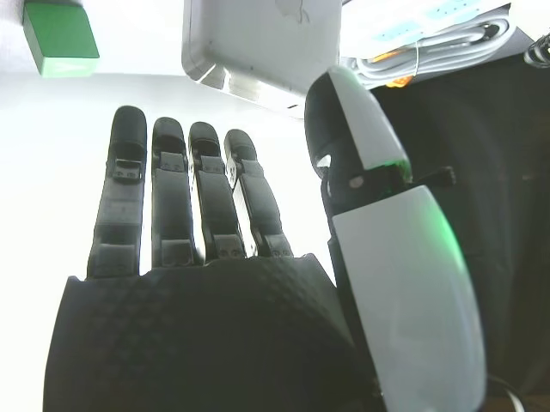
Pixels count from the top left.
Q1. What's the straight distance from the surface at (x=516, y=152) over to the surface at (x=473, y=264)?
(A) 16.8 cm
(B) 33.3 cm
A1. (B) 33.3 cm

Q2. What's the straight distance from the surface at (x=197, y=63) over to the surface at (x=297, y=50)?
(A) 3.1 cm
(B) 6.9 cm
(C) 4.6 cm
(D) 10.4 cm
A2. (C) 4.6 cm

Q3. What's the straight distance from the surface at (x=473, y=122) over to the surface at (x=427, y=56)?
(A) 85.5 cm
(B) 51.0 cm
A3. (B) 51.0 cm

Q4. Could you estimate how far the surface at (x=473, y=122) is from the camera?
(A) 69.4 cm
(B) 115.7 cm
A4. (A) 69.4 cm

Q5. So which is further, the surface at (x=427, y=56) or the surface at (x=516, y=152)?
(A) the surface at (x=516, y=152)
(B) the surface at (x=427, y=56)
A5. (A) the surface at (x=516, y=152)

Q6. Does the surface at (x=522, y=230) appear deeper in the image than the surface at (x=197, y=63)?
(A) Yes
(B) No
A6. (A) Yes

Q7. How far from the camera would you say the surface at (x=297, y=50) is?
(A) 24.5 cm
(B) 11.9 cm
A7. (B) 11.9 cm

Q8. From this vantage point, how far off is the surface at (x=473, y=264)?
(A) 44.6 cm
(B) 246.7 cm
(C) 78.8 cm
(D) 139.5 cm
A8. (C) 78.8 cm

